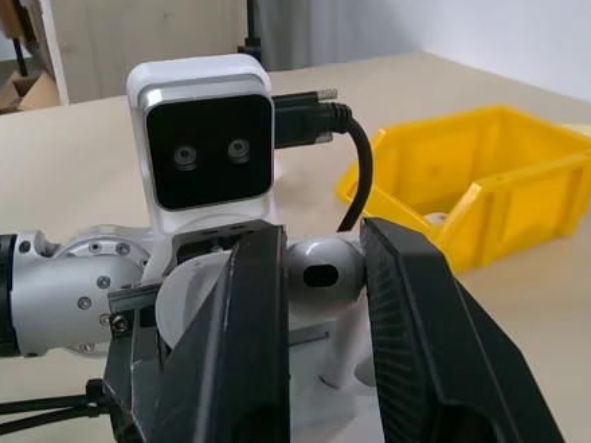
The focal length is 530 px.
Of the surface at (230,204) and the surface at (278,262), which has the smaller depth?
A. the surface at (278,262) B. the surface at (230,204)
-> A
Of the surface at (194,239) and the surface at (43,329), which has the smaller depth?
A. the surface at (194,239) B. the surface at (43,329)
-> A
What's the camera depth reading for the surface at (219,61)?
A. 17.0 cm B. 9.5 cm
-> A
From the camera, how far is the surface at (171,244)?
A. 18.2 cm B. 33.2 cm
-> A
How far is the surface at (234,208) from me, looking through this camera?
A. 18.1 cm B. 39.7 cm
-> A
